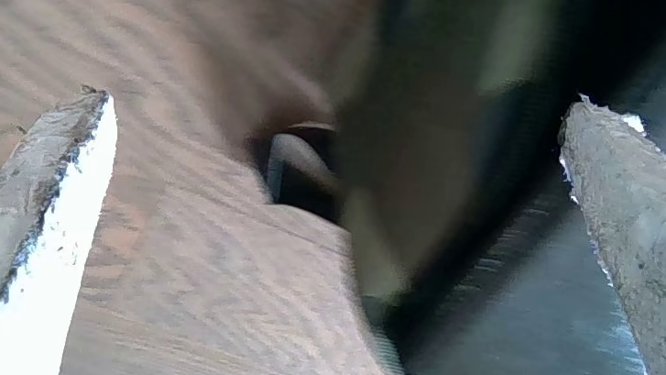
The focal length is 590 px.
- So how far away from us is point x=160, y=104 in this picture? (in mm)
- 310 millimeters
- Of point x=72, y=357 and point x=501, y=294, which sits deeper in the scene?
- point x=72, y=357
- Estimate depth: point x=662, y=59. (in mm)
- 144 millimeters
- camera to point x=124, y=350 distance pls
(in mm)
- 444 millimeters
